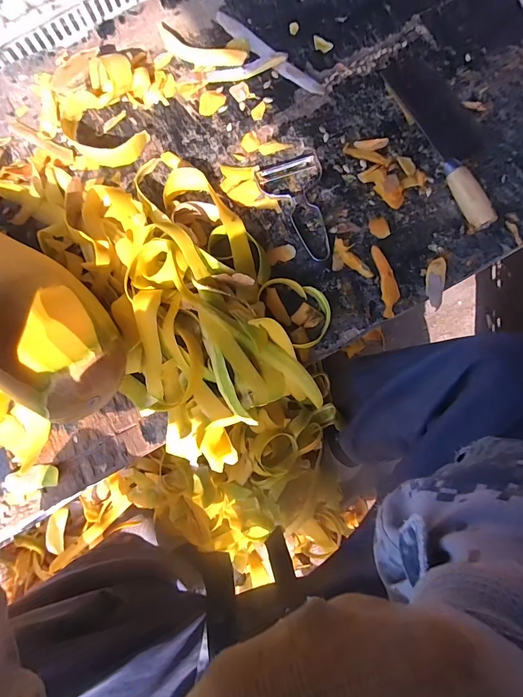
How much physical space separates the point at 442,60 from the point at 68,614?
87.0 centimetres

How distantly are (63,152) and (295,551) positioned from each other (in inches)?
30.47

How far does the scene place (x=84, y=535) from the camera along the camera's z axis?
65.0 centimetres

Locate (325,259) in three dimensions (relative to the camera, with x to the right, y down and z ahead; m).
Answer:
(0.085, -0.120, 0.485)

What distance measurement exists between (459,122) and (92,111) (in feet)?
1.76

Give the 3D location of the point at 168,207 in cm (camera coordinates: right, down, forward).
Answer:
(-12.9, -19.4, 49.9)

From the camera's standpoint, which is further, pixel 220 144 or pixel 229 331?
pixel 220 144

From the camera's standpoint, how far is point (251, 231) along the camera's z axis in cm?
50.4

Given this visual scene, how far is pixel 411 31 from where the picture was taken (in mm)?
552

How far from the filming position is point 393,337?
30.52 inches

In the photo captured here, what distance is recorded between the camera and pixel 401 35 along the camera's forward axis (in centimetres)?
55.0

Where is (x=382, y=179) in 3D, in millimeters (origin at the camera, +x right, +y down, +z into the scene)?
(168, -234, 501)

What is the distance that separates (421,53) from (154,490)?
0.84 meters

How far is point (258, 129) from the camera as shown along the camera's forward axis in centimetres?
52.4

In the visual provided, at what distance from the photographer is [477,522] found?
163mm

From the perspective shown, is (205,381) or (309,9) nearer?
(205,381)

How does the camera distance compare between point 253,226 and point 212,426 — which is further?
point 253,226

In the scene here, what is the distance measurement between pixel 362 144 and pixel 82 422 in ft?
1.77

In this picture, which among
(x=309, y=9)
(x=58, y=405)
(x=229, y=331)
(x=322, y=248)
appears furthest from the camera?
(x=309, y=9)

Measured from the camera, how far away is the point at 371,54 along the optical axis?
21.34 inches

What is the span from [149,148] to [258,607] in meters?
0.61

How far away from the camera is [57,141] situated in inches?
20.90

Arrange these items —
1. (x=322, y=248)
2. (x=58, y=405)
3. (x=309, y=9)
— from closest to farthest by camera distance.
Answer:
(x=58, y=405) → (x=322, y=248) → (x=309, y=9)
